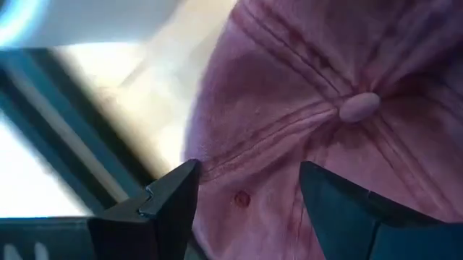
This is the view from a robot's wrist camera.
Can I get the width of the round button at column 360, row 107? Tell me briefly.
The round button at column 360, row 107 has a width of 1.3cm.
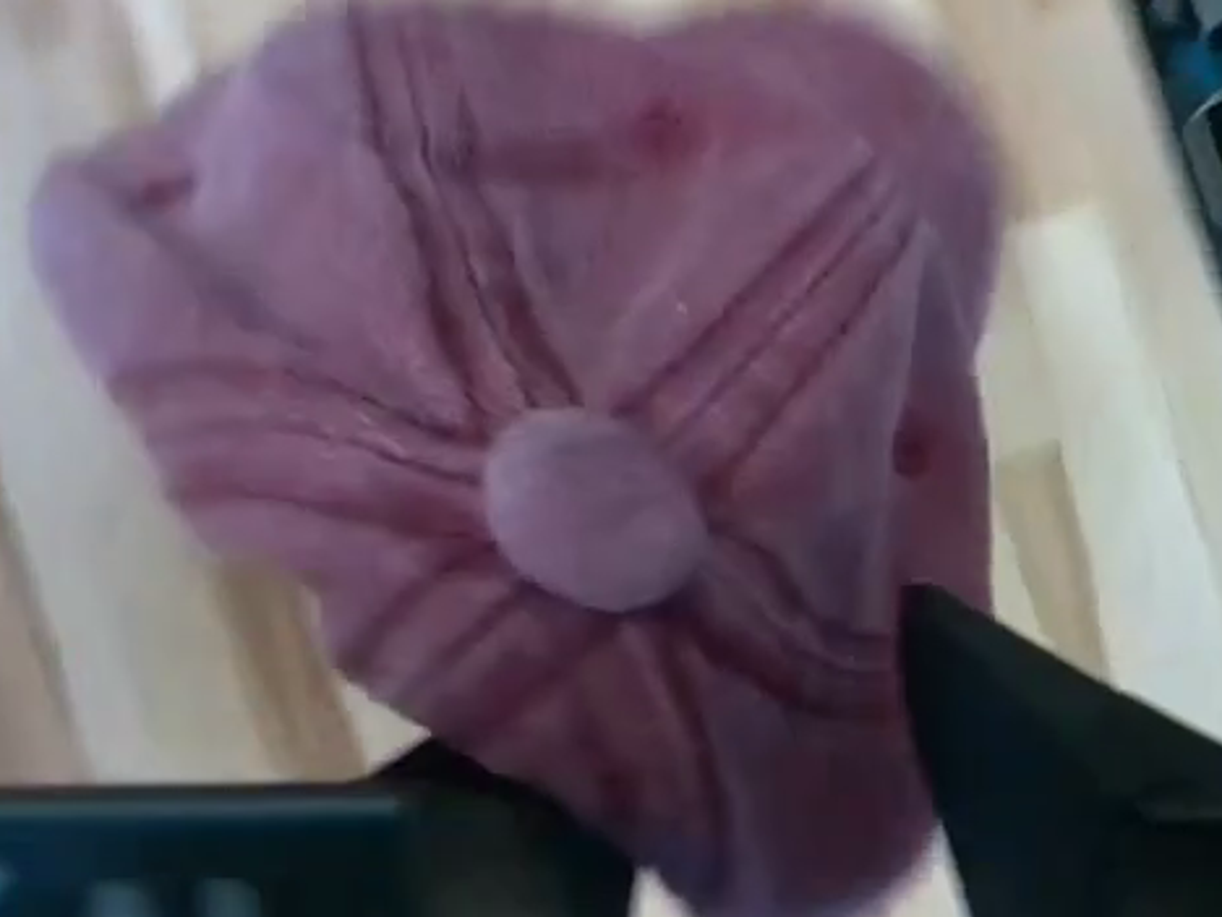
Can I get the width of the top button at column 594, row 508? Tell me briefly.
The top button at column 594, row 508 has a width of 2.4cm.
